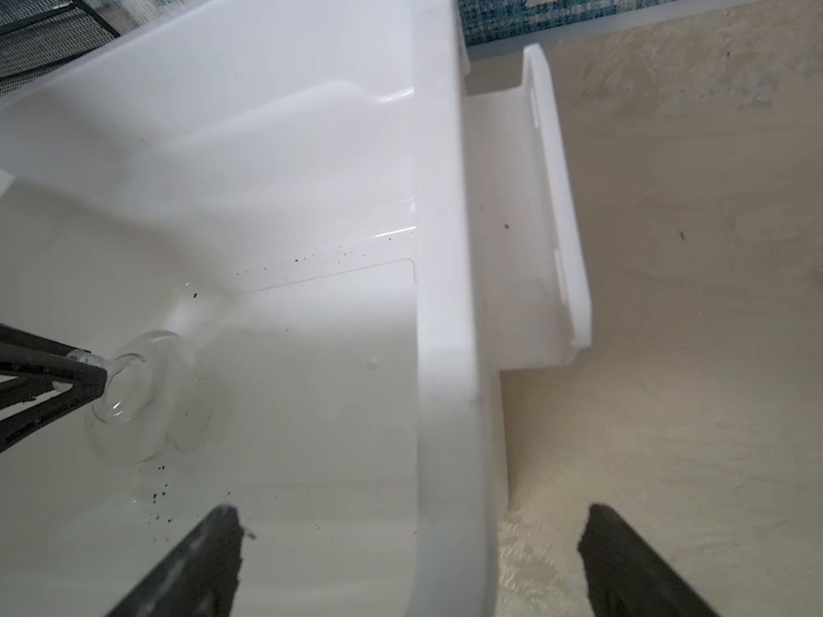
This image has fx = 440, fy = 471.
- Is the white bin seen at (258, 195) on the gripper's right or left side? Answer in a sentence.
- With respect to the fingers, the white bin is located on the left.
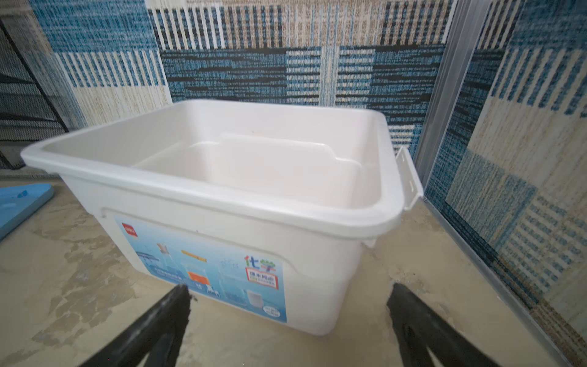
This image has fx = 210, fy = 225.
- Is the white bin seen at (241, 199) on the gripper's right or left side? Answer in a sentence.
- With respect to the fingers, the white bin is located on the left.
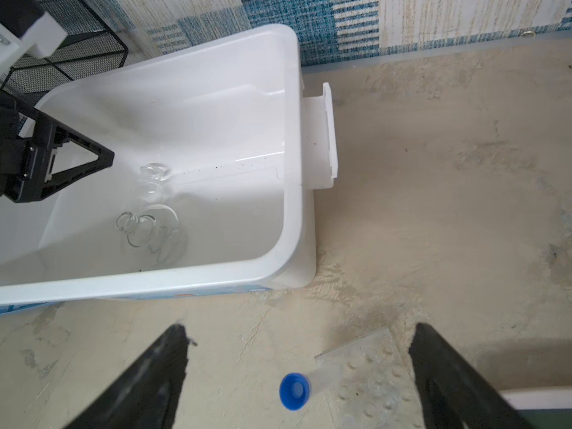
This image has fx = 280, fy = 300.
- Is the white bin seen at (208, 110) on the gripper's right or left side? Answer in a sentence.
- With respect to the fingers, the white bin is located on the left.
